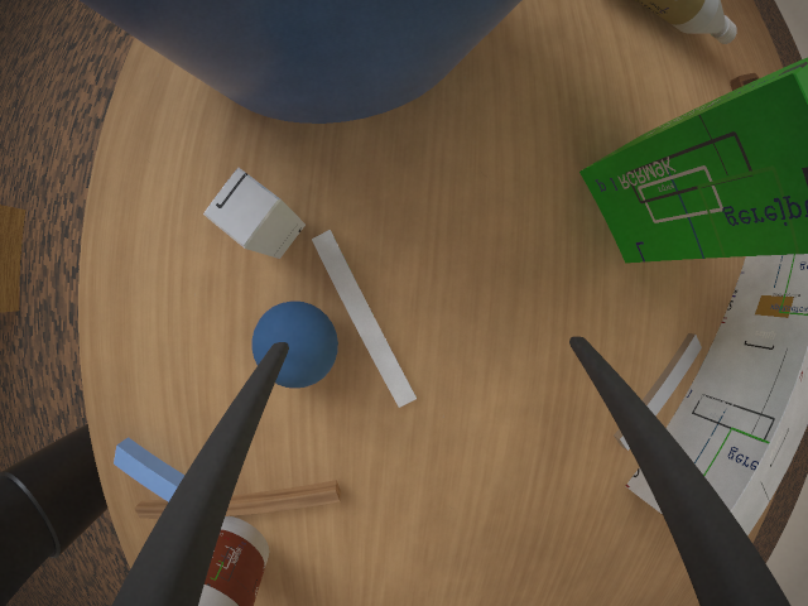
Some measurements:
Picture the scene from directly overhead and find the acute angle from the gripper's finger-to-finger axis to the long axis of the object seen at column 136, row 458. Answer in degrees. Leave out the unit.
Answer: 29
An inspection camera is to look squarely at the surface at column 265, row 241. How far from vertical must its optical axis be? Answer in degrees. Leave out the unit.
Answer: 90
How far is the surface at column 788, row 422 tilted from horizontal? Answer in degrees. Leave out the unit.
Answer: 1
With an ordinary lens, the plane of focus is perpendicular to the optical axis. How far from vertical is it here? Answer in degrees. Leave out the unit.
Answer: 83
